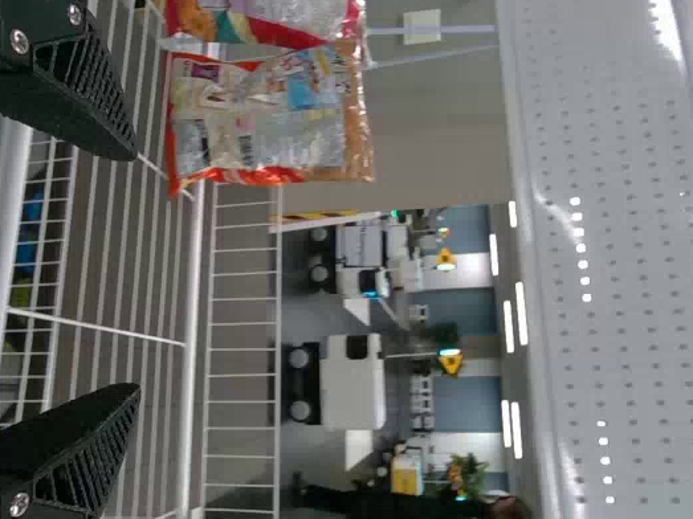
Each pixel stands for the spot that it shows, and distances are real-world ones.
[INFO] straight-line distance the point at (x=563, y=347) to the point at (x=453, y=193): 5.7 ft
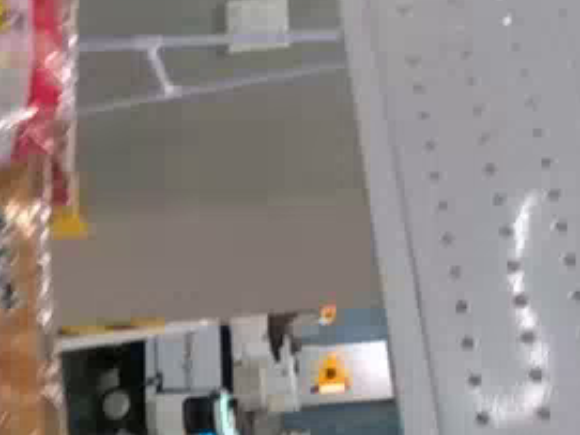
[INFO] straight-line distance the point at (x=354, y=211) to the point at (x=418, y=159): 4.0 ft
